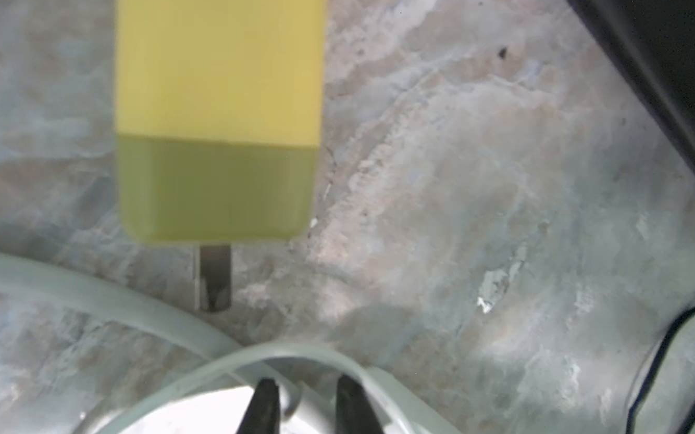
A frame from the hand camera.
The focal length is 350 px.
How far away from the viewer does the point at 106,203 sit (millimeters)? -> 71
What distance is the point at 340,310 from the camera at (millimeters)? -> 108
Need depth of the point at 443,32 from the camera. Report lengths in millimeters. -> 98
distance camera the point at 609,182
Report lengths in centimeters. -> 15.1
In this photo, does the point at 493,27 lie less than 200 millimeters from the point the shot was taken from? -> Yes
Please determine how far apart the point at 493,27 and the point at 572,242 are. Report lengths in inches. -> 3.5
